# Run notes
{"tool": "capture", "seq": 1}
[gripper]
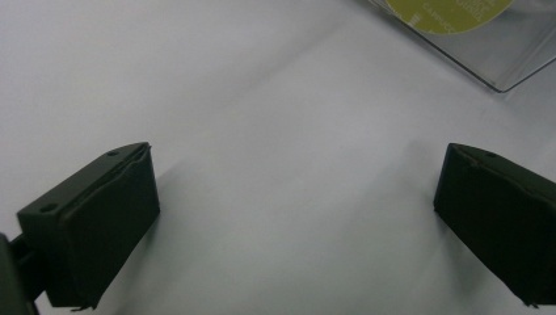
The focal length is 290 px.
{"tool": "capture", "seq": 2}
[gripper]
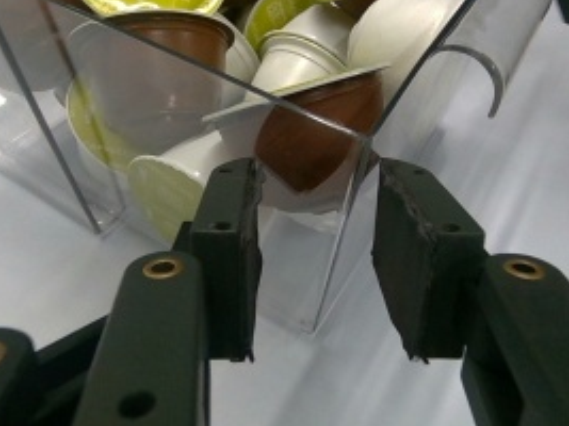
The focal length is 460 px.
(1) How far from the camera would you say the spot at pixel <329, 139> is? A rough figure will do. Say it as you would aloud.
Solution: nine centimetres
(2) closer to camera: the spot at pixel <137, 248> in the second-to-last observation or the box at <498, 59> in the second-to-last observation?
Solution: the spot at pixel <137, 248> in the second-to-last observation
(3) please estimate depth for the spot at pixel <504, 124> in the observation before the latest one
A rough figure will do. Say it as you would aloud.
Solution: eleven centimetres
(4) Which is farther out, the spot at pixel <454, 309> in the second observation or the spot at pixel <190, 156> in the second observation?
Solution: the spot at pixel <190, 156> in the second observation
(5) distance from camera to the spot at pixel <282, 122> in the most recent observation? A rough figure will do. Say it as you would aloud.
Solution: nine centimetres
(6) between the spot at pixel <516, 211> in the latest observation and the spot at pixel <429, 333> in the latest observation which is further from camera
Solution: the spot at pixel <516, 211> in the latest observation
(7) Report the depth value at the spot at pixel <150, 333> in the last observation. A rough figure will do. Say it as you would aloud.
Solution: six centimetres
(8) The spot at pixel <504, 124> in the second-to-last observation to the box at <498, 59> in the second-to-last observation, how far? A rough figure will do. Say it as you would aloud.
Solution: three centimetres
